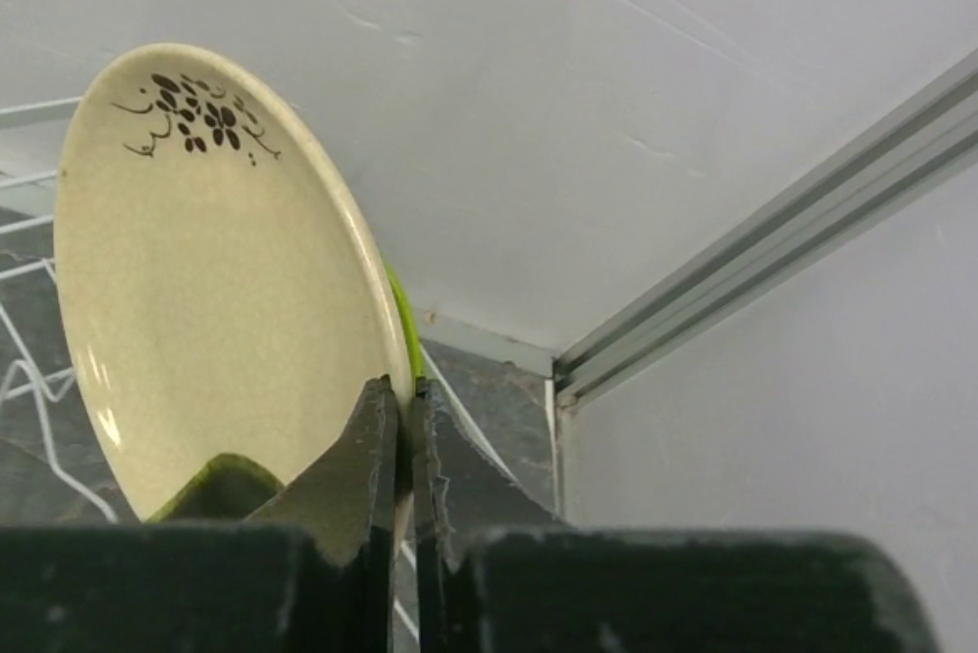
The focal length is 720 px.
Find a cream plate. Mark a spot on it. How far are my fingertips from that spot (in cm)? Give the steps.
Where the fingertips would meet: pixel (407, 394), depth: about 15.0 cm
Cream plate: pixel (229, 311), depth: about 19.3 cm
Ahead = object depth - fingertip depth = 19.3 - 15.0 = 4.3 cm
Right of the fingertips: about -4.8 cm
Down from the fingertips: about -1.7 cm
Straight-line distance = sqrt(ahead^2 + right^2 + down^2) = sqrt(4.3^2 + (-4.8)^2 + (-1.7)^2) = 6.7 cm
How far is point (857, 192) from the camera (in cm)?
34.0
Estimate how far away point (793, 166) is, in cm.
36.8
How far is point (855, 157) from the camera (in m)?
0.34
